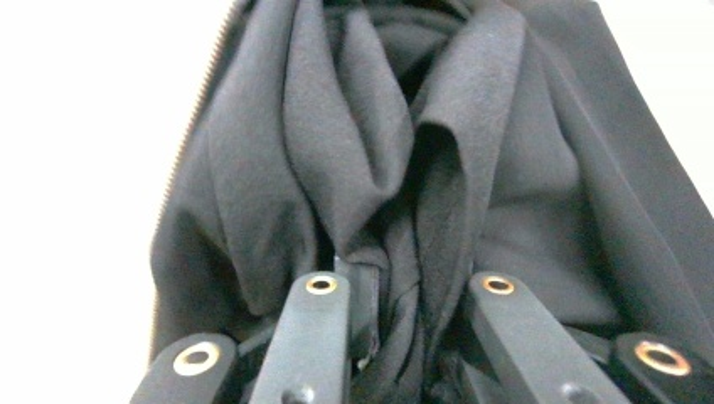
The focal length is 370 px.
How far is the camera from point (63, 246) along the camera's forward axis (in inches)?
6.59

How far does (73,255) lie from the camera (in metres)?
0.166

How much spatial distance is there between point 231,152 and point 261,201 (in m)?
0.014

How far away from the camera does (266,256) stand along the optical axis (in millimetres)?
93

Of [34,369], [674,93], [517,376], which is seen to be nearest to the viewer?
[517,376]

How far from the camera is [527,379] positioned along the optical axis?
5.2cm

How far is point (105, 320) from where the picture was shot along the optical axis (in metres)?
0.154

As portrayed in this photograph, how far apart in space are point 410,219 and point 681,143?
0.214 m

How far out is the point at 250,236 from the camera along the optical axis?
91mm

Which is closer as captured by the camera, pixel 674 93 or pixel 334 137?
pixel 334 137

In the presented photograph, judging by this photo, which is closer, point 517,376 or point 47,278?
point 517,376

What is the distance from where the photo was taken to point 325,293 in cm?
7.5

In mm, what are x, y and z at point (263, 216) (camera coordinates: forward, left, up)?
(91, 23, -4)

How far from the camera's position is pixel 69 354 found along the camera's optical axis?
147mm

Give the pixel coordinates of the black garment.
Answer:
[404, 169]

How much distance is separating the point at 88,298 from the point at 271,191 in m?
0.125

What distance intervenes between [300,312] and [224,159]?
42 millimetres

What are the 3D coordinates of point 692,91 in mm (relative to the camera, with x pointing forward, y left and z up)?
(224, -209, 68)
